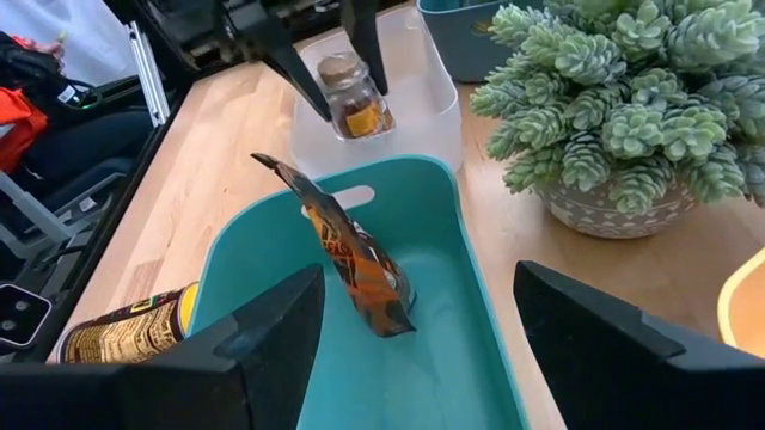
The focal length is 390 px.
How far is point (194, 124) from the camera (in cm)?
53.2
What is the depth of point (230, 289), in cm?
22.5
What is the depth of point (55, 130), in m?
0.690
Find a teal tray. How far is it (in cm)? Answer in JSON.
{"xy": [479, 357], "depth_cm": 21.1}
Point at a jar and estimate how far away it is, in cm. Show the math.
Pixel: (348, 106)
Edge pixels: (328, 104), (374, 87)
Size in pixels = √((374 - 328)² + (104 - 87)²) = 49 px
Physical size ≈ 3.5 cm
Depth = focal length × physical size / size in pixels = 390 × 3.5 / 49 = 27.9 cm
